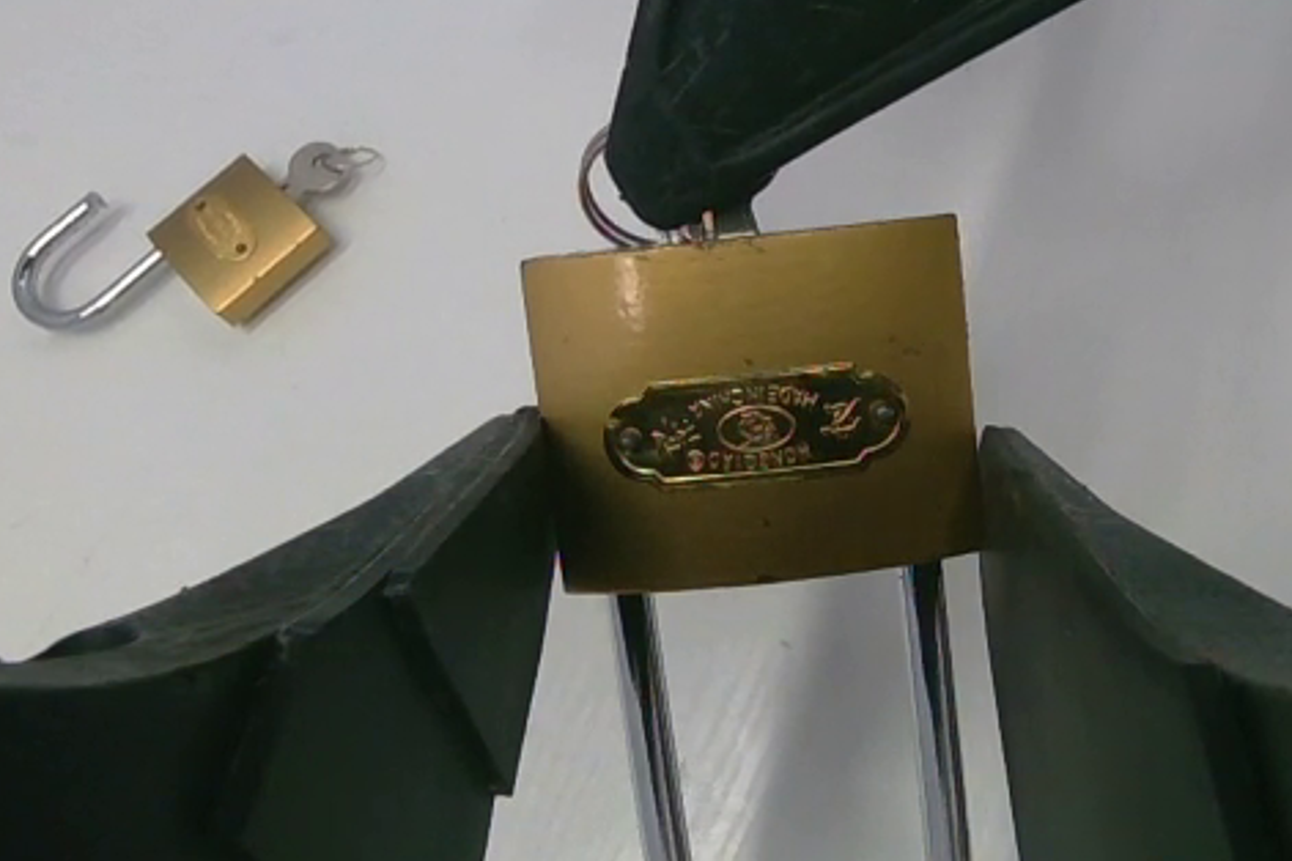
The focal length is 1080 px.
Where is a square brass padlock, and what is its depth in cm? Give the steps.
Position in the image: (237, 242)
Opposite edges: (190, 284), (289, 197)
Size in pixels = √((289 - 190)² + (284 - 197)²) = 132 px
Actual size ≈ 3.9 cm
Distance = focal length × actual size / size in pixels = 1080 × 3.9 / 132 = 31.9 cm
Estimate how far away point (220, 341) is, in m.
0.328
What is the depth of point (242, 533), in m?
0.300
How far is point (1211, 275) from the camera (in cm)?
30.1
